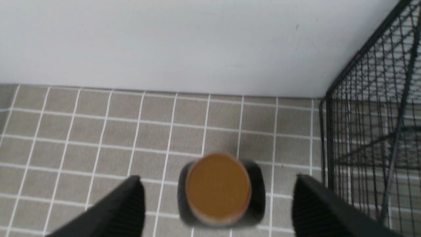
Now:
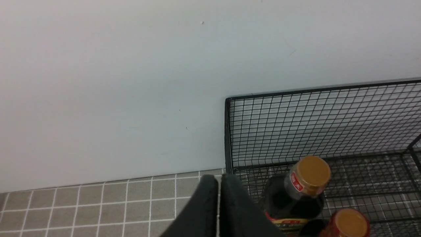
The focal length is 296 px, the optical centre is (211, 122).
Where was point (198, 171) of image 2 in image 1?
[276, 98]
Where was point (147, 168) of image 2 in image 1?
[206, 83]
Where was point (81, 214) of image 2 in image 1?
[111, 129]
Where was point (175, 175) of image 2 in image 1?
[242, 98]
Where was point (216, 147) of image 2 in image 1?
[325, 70]
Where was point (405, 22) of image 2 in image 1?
out of view
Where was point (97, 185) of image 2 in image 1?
[134, 94]
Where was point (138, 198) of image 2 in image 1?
[188, 122]
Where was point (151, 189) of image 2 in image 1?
[207, 112]
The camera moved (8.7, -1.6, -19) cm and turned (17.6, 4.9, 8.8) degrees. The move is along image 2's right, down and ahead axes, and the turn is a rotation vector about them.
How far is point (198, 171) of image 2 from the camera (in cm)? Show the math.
In image 1: (276, 98)
Lens distortion: small
Without the rotation = (276, 98) rotated by (-17.6, -4.9, -8.8) degrees = (253, 182)
Parallax in x = 253 - 198 = 55 px
Pixels from centre = 253 - 211 = 42 px
Depth = (focal length × move right - pixels from centre × move ahead) / parallax = (296 × 8.7 - 42 × (-19)) / 55 = (2575.2 - (-798)) / 55 = 3373.2 / 55 = 61.3 cm
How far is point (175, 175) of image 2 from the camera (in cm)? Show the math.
In image 1: (242, 98)
Lens distortion: small
Without the rotation = (242, 98) rotated by (-17.6, -4.9, -8.8) degrees = (220, 187)
Parallax in x = 220 - 175 = 45 px
Pixels from centre = 220 - 211 = 9 px
Depth = (focal length × move right - pixels from centre × move ahead) / parallax = (296 × 8.7 - 9 × (-19)) / 45 = (2575.2 - (-171)) / 45 = 2746.2 / 45 = 61.0 cm
